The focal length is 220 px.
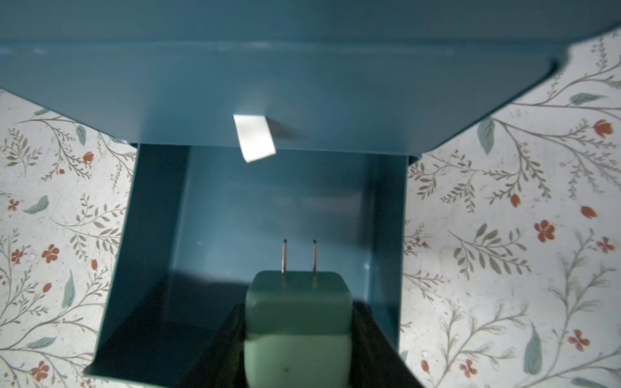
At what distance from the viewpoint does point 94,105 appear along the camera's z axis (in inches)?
3.61

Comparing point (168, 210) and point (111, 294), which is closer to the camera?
point (111, 294)

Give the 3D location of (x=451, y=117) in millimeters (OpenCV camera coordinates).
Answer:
(54, -25, 80)

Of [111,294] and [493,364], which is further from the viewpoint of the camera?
[493,364]

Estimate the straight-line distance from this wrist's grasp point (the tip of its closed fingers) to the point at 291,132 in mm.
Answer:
77

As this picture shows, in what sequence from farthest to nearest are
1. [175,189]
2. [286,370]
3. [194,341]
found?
1. [175,189]
2. [194,341]
3. [286,370]

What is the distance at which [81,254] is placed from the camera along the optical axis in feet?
0.69

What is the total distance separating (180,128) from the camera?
10.9 centimetres

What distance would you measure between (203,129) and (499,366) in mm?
265

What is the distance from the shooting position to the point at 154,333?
17.6 centimetres

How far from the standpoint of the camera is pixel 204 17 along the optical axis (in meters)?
0.05

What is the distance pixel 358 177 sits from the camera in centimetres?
19.9

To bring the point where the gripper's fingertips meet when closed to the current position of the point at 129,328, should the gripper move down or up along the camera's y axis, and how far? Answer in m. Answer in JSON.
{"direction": "down", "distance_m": 0.043}

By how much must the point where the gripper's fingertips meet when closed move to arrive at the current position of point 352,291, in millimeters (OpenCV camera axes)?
(41, 28, 90)

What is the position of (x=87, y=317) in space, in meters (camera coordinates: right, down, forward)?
(-0.199, 0.108, 0.201)

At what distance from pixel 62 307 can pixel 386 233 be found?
0.985 feet

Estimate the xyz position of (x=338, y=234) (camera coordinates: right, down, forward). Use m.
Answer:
(0.031, 0.036, 0.193)

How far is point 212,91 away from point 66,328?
0.885ft

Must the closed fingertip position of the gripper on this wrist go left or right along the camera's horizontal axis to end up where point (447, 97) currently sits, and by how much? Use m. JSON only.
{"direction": "right", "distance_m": 0.045}

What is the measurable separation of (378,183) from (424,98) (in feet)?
0.41

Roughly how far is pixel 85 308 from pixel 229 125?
0.775ft

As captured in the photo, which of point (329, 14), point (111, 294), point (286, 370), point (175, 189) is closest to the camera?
point (329, 14)

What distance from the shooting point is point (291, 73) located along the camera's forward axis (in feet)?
0.21

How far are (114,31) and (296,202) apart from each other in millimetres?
157

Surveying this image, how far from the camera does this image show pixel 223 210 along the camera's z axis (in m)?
0.20

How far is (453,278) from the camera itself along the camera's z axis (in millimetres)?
183
